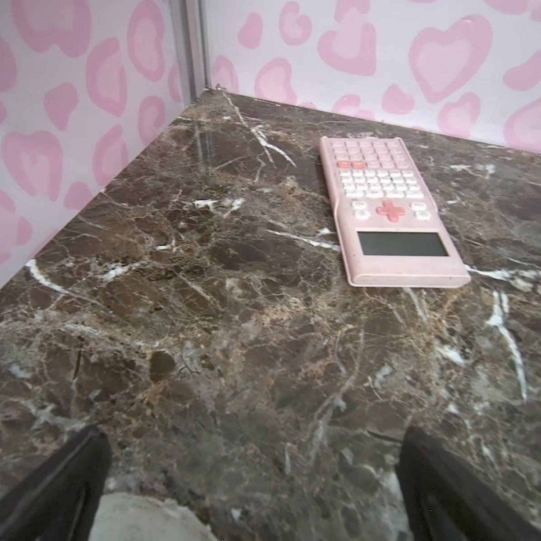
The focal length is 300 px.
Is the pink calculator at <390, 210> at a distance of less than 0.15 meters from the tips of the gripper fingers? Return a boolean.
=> False
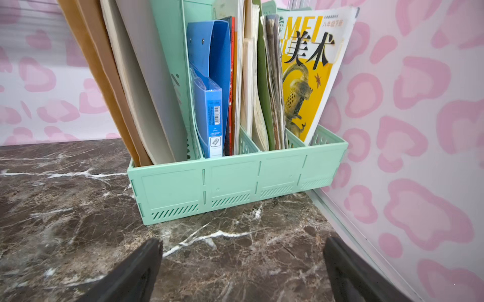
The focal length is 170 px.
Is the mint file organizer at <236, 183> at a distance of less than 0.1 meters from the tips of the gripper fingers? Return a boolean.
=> False
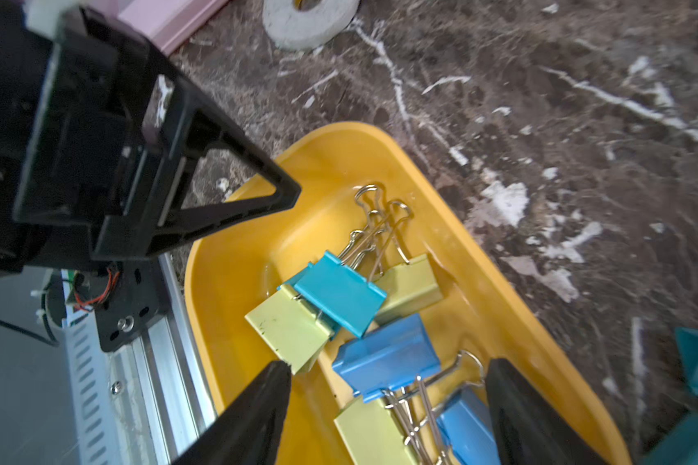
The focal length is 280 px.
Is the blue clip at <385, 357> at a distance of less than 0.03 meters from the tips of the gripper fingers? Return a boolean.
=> False
